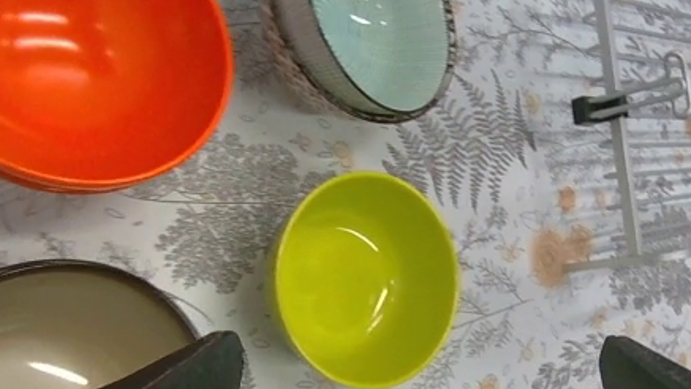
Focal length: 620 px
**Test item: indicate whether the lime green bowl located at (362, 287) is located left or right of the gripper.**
Left.

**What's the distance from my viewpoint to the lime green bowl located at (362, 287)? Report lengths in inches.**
About 14.5 inches.

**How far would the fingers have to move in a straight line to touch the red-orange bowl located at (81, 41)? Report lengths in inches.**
About 7.8 inches.

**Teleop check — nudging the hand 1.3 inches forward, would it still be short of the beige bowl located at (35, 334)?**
Yes.

